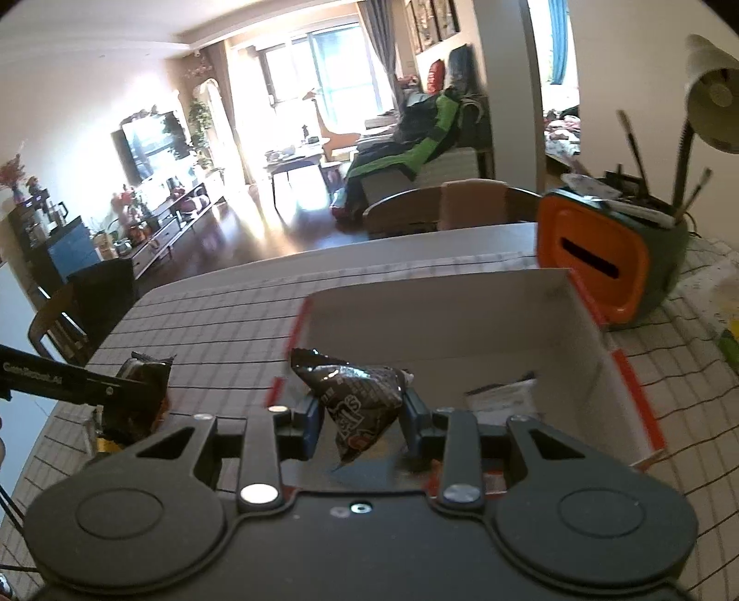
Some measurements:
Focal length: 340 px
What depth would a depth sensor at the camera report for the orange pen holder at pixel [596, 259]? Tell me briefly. 0.34 meters, roughly.
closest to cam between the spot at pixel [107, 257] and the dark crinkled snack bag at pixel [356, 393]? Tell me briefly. Going with the dark crinkled snack bag at pixel [356, 393].
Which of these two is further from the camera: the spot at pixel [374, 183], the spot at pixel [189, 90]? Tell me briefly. The spot at pixel [189, 90] is farther.
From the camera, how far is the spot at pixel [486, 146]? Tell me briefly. Somewhere near 1.83 meters.
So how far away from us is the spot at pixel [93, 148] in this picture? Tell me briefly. Around 2.13 meters.
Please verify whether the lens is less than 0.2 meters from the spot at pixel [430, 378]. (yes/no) no
